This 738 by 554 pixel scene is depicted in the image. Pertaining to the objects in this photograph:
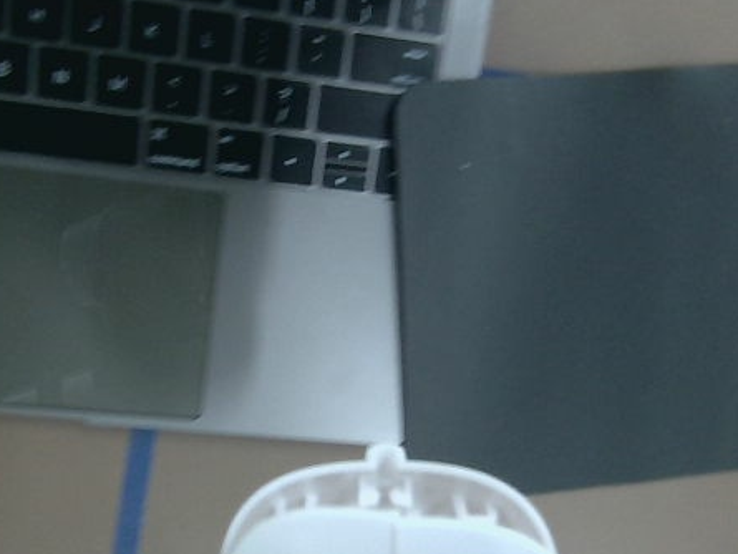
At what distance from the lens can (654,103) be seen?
302mm

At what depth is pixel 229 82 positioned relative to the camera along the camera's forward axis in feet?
0.87

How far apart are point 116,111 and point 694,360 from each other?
243 millimetres

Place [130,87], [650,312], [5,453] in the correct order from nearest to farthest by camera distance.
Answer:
[130,87], [5,453], [650,312]

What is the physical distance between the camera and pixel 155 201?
270mm

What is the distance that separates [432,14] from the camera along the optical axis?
279mm

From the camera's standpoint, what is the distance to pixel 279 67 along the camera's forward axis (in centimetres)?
26.9

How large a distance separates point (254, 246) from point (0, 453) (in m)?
0.12

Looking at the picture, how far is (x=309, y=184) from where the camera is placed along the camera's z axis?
10.99 inches

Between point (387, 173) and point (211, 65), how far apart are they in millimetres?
72

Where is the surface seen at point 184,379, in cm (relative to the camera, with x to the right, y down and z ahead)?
(-6.9, 3.8, 28.5)

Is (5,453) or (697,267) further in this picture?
(697,267)

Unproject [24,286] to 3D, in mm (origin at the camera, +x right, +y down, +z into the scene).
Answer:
(-123, 3, 269)

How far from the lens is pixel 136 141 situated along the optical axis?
26.5 centimetres

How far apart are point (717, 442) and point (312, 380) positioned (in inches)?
6.83

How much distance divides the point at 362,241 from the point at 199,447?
0.10 metres

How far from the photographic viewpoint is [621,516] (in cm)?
32.8

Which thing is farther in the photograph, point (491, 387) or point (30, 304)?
point (491, 387)

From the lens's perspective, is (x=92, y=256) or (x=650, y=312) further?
(x=650, y=312)

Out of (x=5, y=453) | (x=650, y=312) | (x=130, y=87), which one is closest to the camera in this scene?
(x=130, y=87)

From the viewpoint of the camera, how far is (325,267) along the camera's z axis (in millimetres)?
287

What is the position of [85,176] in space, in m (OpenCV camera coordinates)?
(-0.099, -0.035, 0.264)

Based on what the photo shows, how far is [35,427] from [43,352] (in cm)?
3.0
